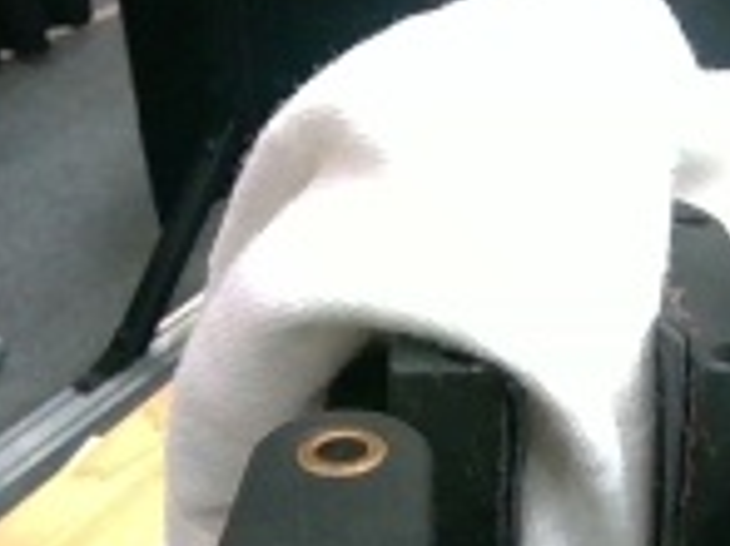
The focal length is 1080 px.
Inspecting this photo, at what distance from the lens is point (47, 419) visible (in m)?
1.54

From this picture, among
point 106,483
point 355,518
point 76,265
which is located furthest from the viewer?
point 76,265

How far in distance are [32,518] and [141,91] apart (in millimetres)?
1032

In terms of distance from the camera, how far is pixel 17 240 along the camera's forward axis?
74.71 inches

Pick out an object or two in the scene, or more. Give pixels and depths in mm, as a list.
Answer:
- cloth [494,225]: 89 mm

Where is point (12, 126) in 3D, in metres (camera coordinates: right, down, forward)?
(-0.707, -0.298, 2.238)

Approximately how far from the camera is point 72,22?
8.479 ft

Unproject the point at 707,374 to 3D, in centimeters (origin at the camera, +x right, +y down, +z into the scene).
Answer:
(2.5, 0.7, 7.8)

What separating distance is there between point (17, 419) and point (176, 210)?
0.36 meters

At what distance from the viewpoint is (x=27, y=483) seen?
144.4cm

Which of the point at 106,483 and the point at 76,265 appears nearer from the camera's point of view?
the point at 106,483

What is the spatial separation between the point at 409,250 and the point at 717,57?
1.00 metres

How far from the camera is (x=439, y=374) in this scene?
0.274 ft

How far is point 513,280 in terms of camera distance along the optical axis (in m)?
0.09

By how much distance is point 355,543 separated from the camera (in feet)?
0.22

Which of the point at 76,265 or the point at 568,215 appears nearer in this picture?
the point at 568,215

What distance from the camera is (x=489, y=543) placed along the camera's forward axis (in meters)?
0.09
